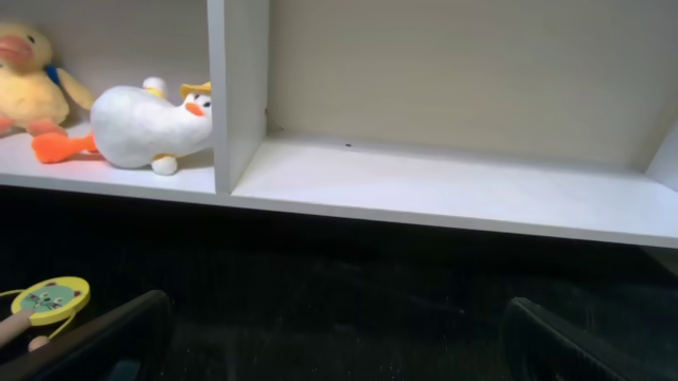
> So is the rattle drum left of the fingers, or right of them?
left
> In the left-right direction, how far is the white duck from the fingers? In inches, please.
6.5 inches to the left
> How far is the white duck in front of your fingers, counting only the direction they point? In inches, please.
8.5 inches
> Say the depth of the rattle drum. In inches, please.
10.7 inches
